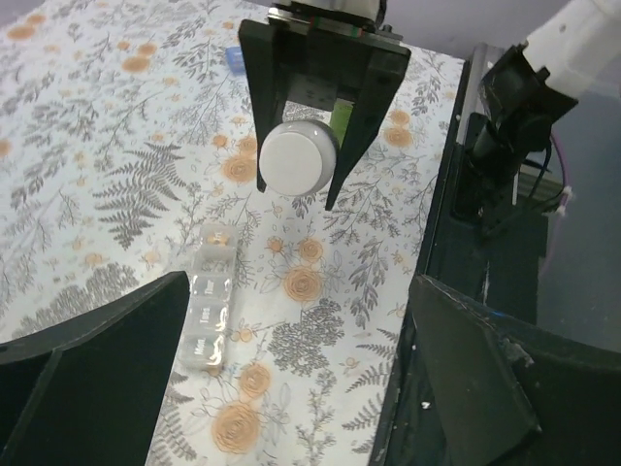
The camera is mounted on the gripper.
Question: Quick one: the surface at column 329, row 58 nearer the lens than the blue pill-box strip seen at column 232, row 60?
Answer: yes

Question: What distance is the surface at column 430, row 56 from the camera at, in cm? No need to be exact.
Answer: roughly 63 cm

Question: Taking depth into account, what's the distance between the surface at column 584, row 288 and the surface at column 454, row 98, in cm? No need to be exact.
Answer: roughly 32 cm

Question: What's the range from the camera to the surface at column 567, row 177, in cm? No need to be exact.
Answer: roughly 50 cm

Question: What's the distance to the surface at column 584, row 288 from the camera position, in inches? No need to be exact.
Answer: roughly 16 in

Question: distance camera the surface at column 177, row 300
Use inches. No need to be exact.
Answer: roughly 5 in

